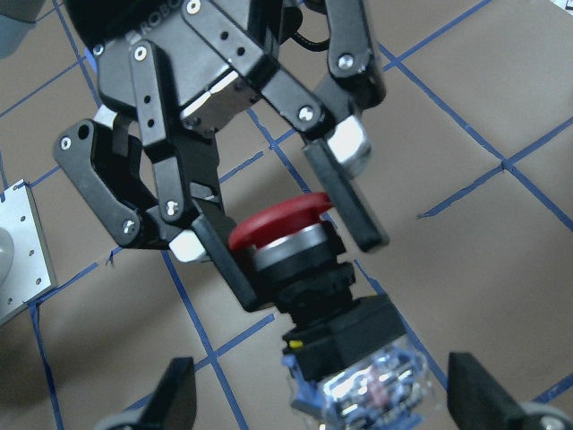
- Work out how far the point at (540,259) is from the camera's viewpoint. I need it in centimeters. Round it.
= 50
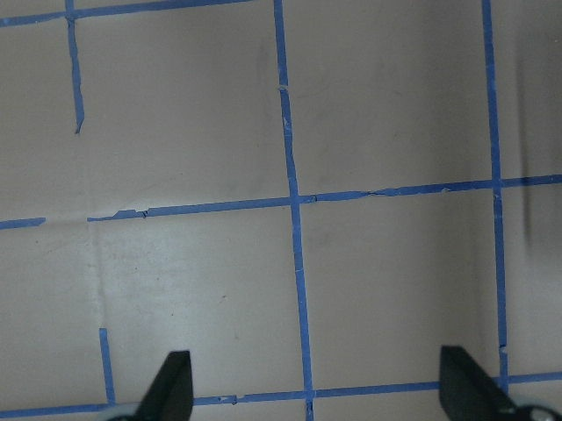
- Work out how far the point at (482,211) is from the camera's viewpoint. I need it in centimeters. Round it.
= 48
